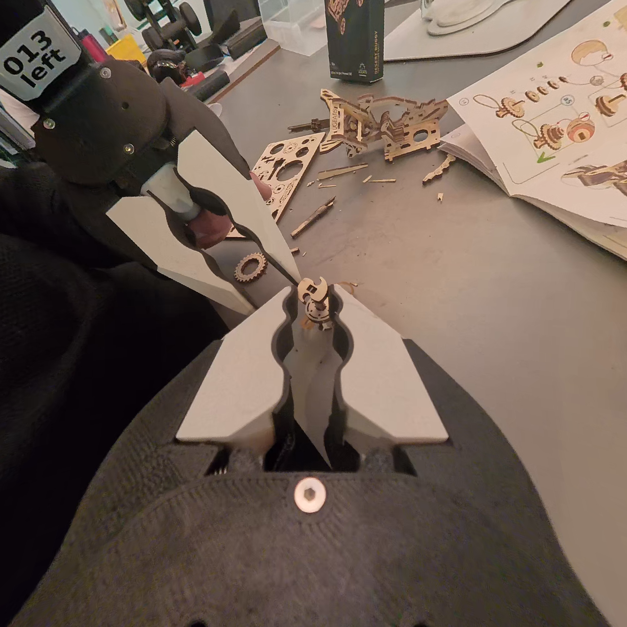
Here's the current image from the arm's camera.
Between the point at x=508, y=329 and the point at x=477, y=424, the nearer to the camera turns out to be the point at x=477, y=424.
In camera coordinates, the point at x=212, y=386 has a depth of 7.6 cm.
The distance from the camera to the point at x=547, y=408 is 11.9 cm.
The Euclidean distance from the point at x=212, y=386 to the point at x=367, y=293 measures 13.5 cm.
